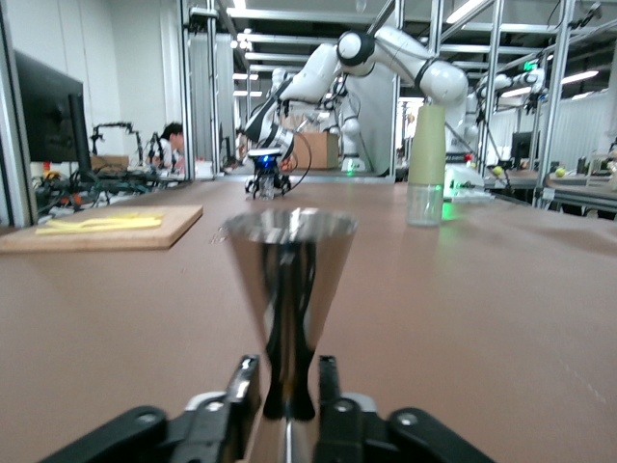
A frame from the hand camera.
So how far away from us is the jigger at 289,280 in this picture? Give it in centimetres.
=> 11.1 cm
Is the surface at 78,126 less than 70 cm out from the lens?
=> no
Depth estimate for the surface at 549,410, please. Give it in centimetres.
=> 20.5 cm
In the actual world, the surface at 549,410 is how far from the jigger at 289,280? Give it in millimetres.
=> 187 mm
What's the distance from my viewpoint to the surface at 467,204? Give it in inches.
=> 43.9 in
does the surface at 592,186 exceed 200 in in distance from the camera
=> no
